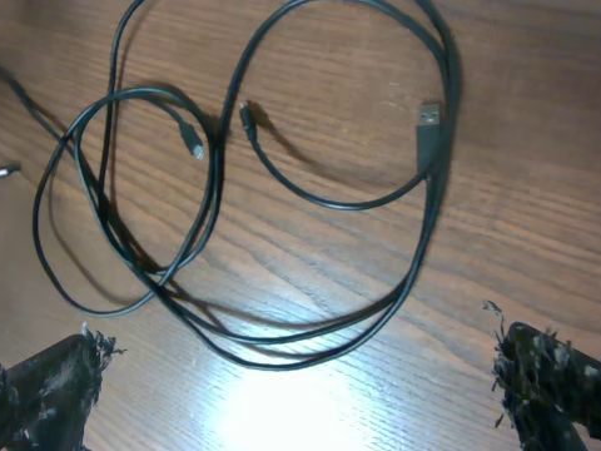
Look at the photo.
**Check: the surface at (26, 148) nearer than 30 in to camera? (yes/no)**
Yes

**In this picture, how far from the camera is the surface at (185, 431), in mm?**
302 mm

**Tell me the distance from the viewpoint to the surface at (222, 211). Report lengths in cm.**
29.2 cm

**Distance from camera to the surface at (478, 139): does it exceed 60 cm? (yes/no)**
No

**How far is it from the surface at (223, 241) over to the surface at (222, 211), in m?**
0.022 m

